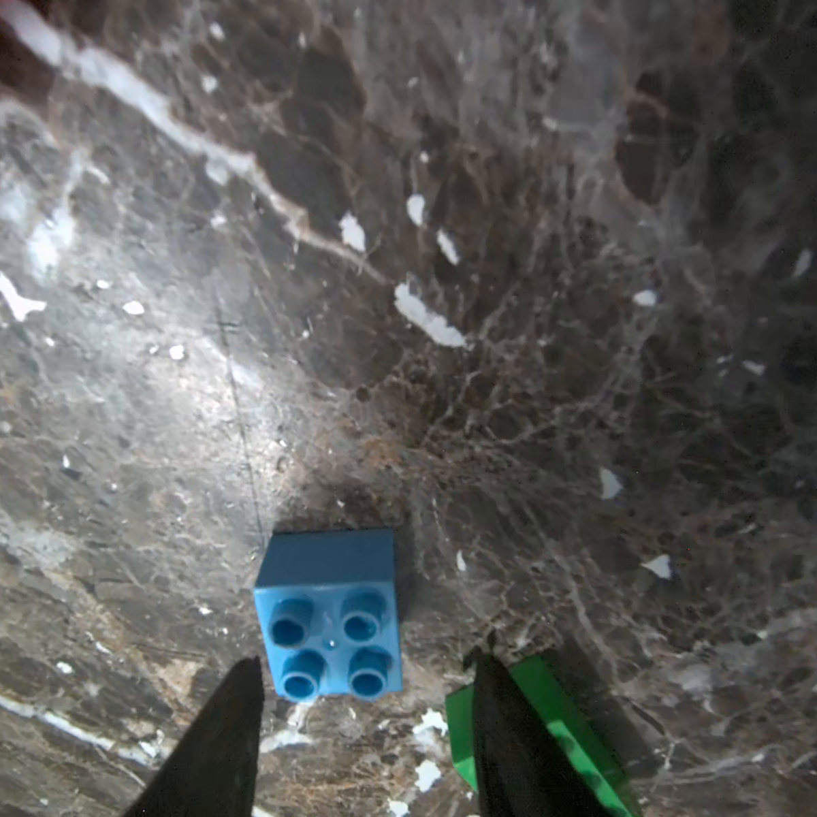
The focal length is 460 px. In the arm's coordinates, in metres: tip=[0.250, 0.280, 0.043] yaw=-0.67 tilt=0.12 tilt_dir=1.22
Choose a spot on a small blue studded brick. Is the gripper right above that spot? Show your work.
Small blue studded brick: pixel (327, 615)
Spot straight below the gripper: (362, 646)
Gap right in the picture ≈ -0.009 m
Gap up in the picture ≈ 0.006 m
Picture right, in the arm's axes = (cos(yaw), sin(yaw)) = (cos(-0.67), sin(-0.67)) = (0.784, -0.621)
Picture up, in the arm's axes = (-sin(yaw), cos(yaw)) = (0.621, 0.784)
Move = gap right × picture right + gap up × picture up = -0.009 × (0.784, -0.621) + 0.006 × (0.621, 0.784) = (-0.003, 0.010) m
Goal = tip + move = (0.250, 0.280) + (-0.003, 0.010) = (0.247, 0.290) m
Length of the move = √((-0.003)² + 0.010²) = 0.010 m
Lined up (within 0.02 m)? 0.010 < 0.02, so yes
